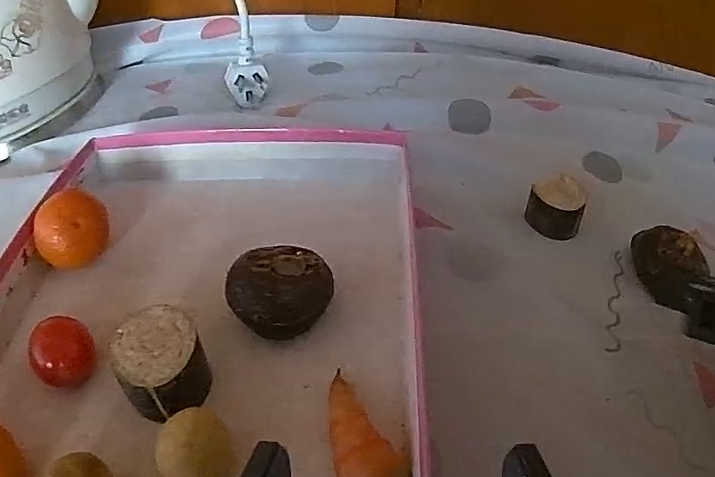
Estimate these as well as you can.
(1) After a 180-degree roll of the camera about its lens axis, is the cut brown cylinder seen at (x=157, y=357) pictured to the right or left of the white floral kettle?
Solution: left
(2) Reading this photo right to left, which comes first, the white floral kettle or the cut brown cylinder seen at (x=157, y=357)?
Solution: the cut brown cylinder
(3) If the gripper ignored the item closer to the image's bottom edge, which of the cut brown cylinder seen at (x=157, y=357) or the white floral kettle would it pick?
Solution: the white floral kettle
(4) In image coordinates where y increases downward, which object has the bigger y value: the cut brown cylinder seen at (x=157, y=357) or the white floral kettle?
Solution: the cut brown cylinder
(5) Suppose a laser rangefinder on the camera measures both. Which reflection returns sooner, the cut brown cylinder seen at (x=157, y=357) or the white floral kettle?
Solution: the cut brown cylinder
